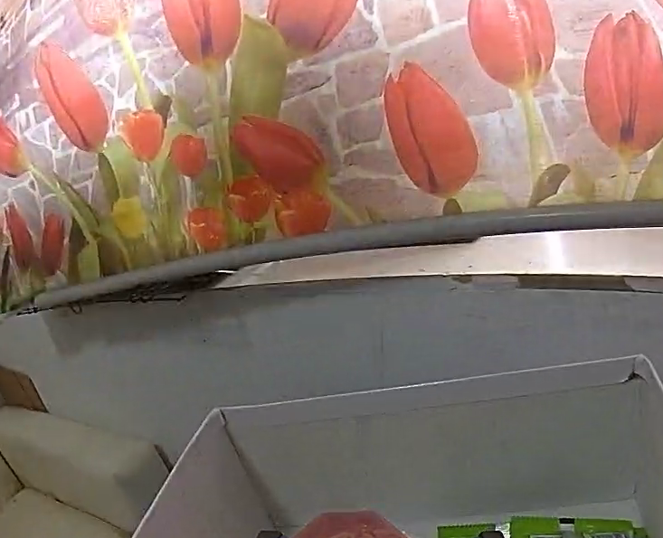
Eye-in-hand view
[request] In terms of distance from the camera, does the spot at pixel (507, 40) exceed the spot at pixel (160, 241)? True or false?
[reply] False.
[request] Can you tell me whether the spot at pixel (217, 205) or the spot at pixel (168, 308) is closer to the camera?
[reply] The spot at pixel (217, 205).
[request] please estimate depth for the spot at pixel (374, 369)
Say it as you would aloud.
[reply] Fifty-three centimetres.
[request] For this image, determine the depth of the spot at pixel (261, 187). Say it as you would aloud.
[reply] Forty-eight centimetres.
[request] Guess how far the spot at pixel (54, 80) is from the lens. Say it as you would aloud.
[reply] Fifty-three centimetres.
[request] dist the spot at pixel (507, 40) to the spot at pixel (168, 308)? Say it as you would aloud.
[reply] Fifty centimetres.
